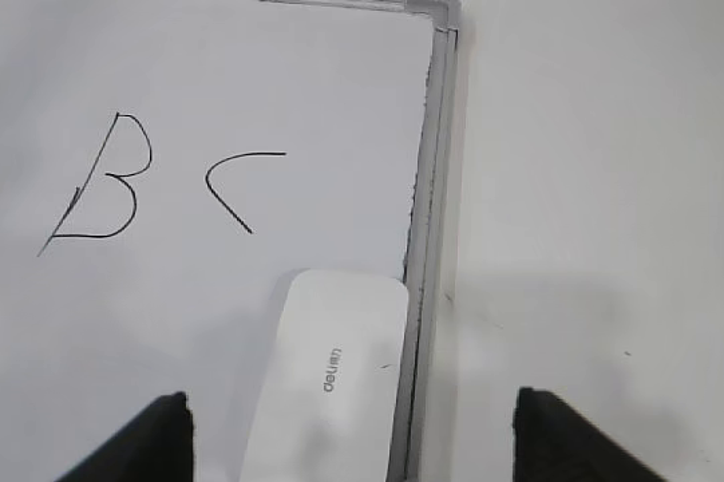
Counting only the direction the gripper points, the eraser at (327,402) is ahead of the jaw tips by 15.0 centimetres.
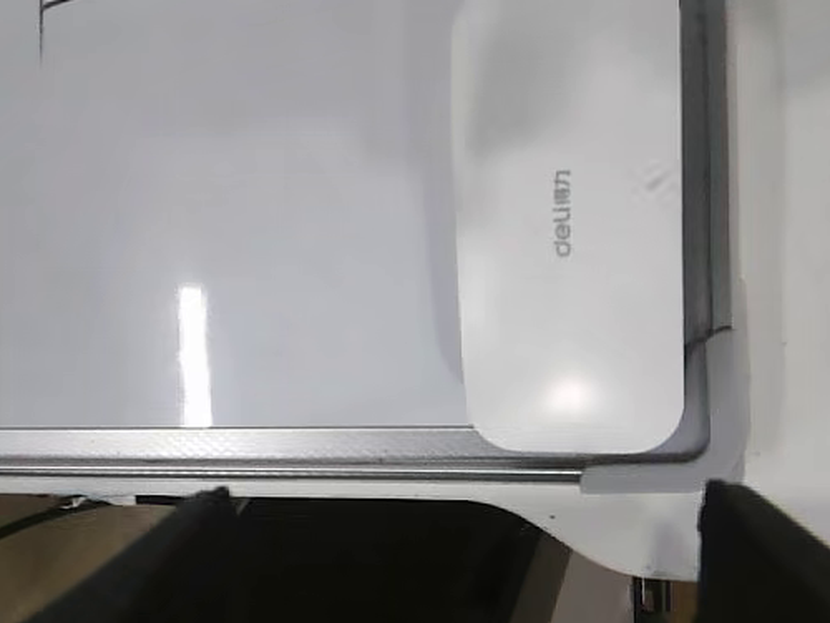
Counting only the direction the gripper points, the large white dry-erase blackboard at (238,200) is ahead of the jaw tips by 17.7 centimetres.
